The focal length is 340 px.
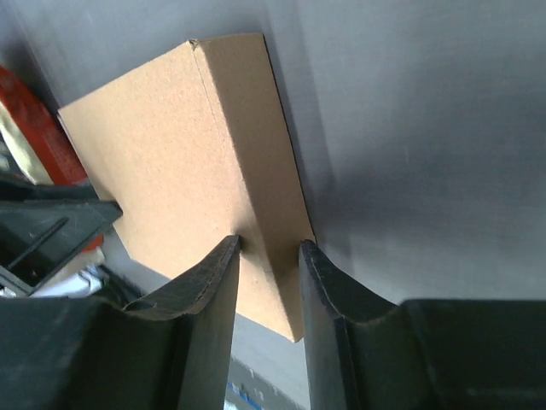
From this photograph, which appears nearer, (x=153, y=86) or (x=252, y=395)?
(x=153, y=86)

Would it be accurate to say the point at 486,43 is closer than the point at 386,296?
Yes

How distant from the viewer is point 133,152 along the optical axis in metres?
0.183

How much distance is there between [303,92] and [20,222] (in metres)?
0.219

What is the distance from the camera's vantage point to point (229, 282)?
11.0 cm

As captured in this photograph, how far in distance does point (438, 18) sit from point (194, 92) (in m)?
0.079

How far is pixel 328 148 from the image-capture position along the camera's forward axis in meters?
0.128

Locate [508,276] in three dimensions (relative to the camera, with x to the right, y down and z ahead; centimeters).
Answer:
(7.2, 2.2, 10.2)

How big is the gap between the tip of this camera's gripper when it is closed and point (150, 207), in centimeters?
9.2

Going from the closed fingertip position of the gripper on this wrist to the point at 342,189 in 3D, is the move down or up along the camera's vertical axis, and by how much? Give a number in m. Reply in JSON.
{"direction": "up", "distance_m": 0.024}

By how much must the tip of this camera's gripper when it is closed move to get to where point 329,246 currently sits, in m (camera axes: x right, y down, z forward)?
(0.028, 0.001, 0.003)

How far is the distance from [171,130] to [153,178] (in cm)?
4.6

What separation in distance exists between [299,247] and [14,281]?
205 millimetres

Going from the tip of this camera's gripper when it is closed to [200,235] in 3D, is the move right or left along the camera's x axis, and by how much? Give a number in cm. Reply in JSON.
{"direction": "left", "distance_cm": 3.5}

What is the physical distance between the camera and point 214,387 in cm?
8.7

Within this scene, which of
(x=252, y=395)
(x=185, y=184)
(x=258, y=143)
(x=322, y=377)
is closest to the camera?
(x=322, y=377)

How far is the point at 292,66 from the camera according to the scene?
0.402 feet

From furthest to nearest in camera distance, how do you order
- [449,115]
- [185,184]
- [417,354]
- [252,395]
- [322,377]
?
1. [252,395]
2. [185,184]
3. [449,115]
4. [322,377]
5. [417,354]

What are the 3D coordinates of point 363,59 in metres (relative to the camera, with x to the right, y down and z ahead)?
(0.028, -0.045, 0.103)

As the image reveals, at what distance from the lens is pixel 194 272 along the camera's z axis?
0.100 metres

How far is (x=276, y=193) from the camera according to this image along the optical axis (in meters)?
0.137

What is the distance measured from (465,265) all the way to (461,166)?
0.114 feet

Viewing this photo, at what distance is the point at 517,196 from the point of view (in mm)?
90

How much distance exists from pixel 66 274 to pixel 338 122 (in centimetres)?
53.0

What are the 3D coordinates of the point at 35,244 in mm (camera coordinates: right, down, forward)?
(-167, 28, 232)

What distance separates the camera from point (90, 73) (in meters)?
0.253

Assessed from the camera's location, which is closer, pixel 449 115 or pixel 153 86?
pixel 449 115
